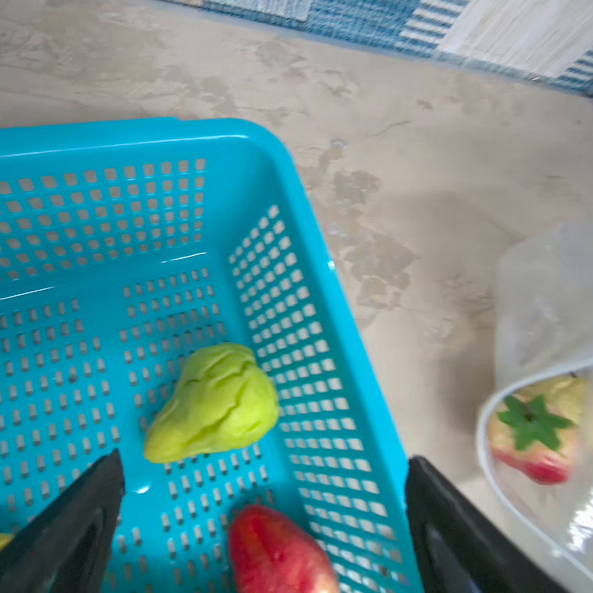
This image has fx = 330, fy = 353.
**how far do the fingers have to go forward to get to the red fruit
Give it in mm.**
50

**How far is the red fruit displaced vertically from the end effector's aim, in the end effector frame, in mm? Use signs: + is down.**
133

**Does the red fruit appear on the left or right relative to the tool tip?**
right

